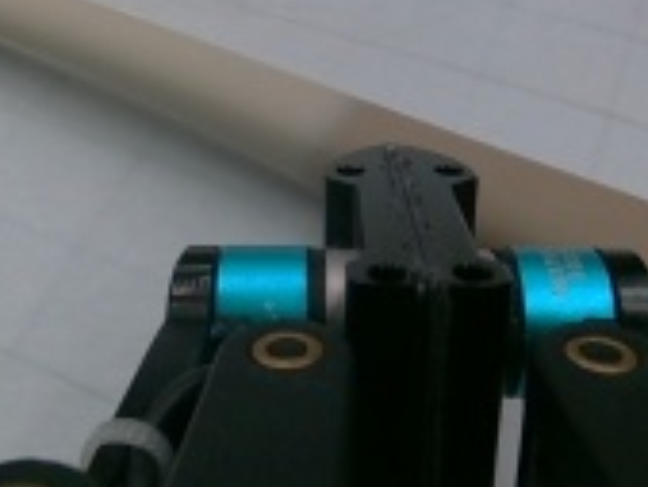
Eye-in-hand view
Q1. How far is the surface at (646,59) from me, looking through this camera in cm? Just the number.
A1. 15.3

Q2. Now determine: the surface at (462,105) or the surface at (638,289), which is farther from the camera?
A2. surface at (462,105)

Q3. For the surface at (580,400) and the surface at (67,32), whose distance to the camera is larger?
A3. surface at (67,32)

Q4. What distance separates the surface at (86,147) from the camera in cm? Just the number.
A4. 14.4

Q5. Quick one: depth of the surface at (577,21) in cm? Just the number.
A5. 15.8

